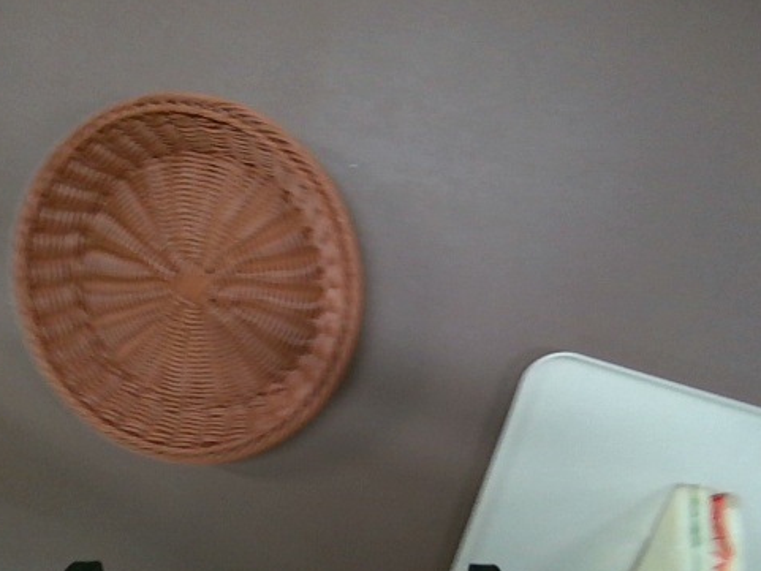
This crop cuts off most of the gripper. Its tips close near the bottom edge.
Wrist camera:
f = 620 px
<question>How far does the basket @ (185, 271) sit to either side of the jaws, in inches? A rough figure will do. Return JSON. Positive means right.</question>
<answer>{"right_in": -5}</answer>
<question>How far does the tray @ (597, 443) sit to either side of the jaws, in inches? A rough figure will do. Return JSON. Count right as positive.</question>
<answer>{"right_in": 9}</answer>
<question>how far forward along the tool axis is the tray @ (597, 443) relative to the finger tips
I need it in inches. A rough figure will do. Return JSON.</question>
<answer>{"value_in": 14}</answer>
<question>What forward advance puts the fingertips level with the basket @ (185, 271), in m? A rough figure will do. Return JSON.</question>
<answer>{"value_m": 0.38}</answer>
